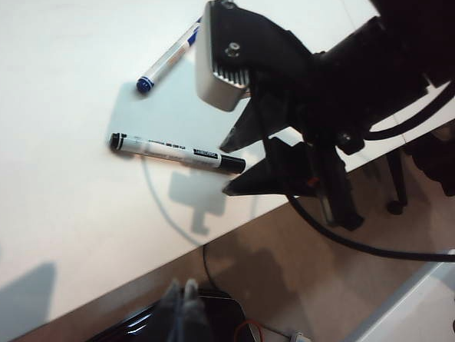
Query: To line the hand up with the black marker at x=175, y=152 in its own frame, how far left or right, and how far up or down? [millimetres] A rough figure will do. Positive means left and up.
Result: [+34, -84]
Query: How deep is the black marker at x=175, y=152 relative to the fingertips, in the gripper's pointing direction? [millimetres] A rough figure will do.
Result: 242
